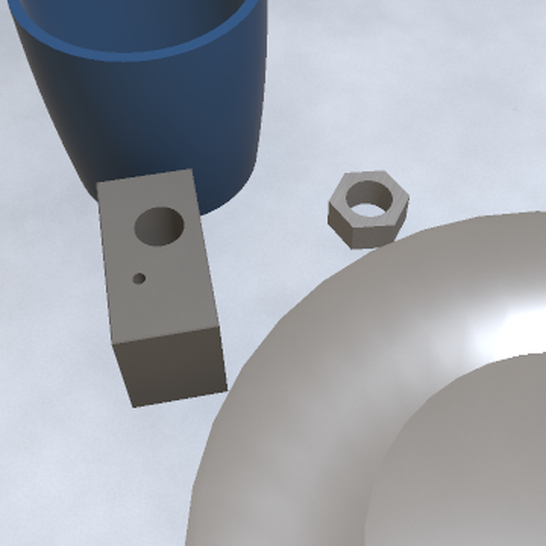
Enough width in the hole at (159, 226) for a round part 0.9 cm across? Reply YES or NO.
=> YES.
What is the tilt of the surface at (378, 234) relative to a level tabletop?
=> 89 deg.
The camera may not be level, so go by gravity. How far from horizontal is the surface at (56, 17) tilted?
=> 87 deg.
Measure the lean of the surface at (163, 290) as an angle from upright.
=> 90 deg.
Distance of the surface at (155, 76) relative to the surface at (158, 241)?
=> 5.8 cm.
